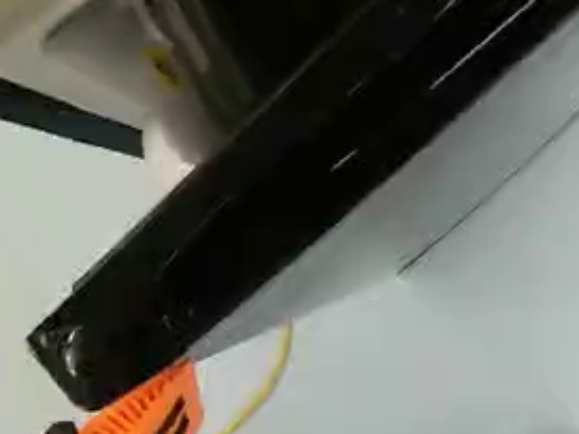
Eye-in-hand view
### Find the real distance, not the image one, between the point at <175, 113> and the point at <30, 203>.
approximately 35.2 in

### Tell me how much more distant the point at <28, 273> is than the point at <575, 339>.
approximately 11.9 in

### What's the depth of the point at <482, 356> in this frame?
approximately 33.6 in

